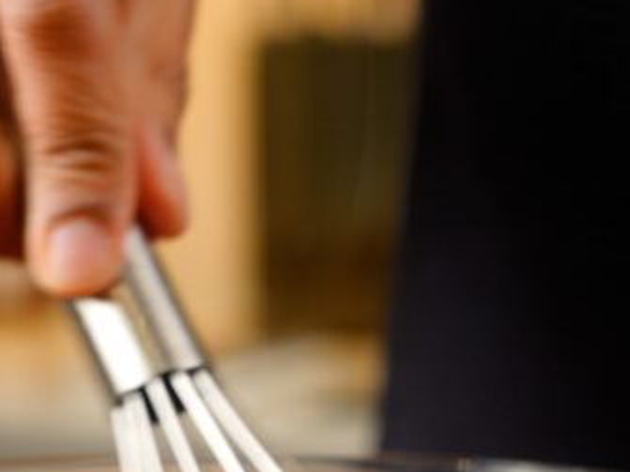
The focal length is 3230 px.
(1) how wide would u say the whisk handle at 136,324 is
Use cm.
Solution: 2.0 cm.
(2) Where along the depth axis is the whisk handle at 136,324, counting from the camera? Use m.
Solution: 0.599 m.
